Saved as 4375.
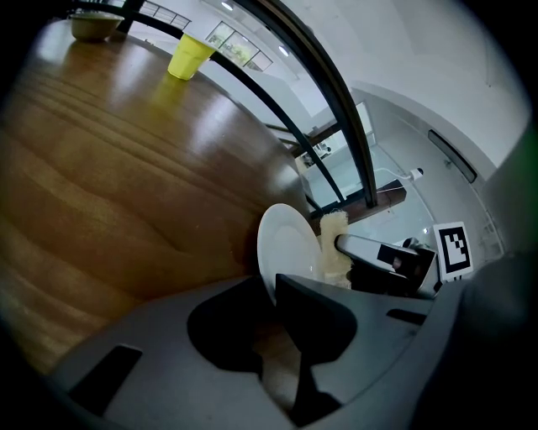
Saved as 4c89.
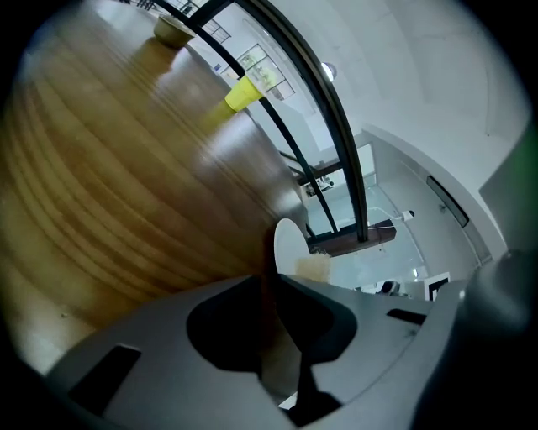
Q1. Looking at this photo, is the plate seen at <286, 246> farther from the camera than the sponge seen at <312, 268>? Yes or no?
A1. Yes

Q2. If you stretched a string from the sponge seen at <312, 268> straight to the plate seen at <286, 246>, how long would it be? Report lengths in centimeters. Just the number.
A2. 7.9

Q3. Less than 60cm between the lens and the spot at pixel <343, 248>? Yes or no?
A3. No

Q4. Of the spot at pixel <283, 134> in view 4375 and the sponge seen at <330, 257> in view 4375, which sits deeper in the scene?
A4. spot at pixel <283, 134> in view 4375

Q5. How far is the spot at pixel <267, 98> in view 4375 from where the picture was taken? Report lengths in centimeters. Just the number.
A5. 32.4

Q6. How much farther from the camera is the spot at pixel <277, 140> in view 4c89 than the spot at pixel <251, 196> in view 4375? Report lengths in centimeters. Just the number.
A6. 170.8

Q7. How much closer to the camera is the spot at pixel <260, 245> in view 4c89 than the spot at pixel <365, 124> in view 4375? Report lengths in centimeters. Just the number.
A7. 230.0

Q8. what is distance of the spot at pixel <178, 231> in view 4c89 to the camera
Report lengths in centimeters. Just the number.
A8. 8.4

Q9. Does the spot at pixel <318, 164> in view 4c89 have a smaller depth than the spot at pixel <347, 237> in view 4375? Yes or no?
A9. No

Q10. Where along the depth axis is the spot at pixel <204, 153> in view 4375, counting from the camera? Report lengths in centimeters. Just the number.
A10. 11.5

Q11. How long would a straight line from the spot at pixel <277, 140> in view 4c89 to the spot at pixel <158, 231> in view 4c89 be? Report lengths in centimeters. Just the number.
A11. 215.8

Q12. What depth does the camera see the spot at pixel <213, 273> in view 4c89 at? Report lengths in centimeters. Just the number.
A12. 9.6

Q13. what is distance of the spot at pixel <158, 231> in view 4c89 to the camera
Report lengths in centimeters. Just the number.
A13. 7.1

